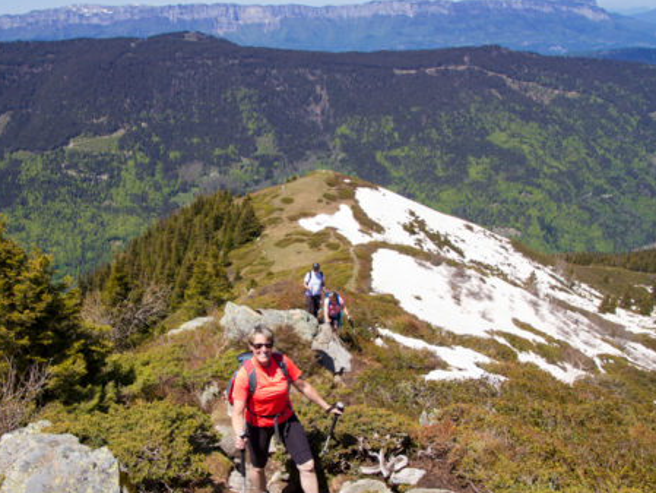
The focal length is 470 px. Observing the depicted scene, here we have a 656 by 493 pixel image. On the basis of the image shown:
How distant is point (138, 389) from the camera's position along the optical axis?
12256mm

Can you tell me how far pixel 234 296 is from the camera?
4427 cm

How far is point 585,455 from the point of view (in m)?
9.42

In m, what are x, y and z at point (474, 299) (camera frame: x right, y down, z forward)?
(14.24, 5.22, 46.93)

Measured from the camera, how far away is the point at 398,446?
8921mm

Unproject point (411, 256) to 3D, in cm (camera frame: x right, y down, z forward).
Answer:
(924, 122, 5332)

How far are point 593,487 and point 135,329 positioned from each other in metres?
38.0

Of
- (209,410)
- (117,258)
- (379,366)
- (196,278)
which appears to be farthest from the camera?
(117,258)

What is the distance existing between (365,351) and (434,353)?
14.5ft

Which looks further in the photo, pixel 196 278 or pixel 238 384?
pixel 196 278

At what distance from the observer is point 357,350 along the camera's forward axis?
19546 millimetres

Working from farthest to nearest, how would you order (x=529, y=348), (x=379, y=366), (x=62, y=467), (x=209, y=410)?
(x=529, y=348), (x=379, y=366), (x=209, y=410), (x=62, y=467)

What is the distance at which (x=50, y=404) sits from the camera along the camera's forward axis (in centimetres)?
1114

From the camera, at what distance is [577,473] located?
27.4 ft

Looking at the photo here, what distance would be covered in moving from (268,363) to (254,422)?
3.26ft

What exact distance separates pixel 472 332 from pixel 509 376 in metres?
15.7

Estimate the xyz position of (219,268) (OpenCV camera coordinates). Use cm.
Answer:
(-1097, 227, 4703)

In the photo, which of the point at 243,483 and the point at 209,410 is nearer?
the point at 243,483

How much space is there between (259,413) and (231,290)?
132 ft

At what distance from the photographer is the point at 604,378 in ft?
87.1

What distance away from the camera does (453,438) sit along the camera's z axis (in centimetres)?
917

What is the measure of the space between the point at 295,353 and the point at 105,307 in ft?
91.4

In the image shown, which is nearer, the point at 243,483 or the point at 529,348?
the point at 243,483
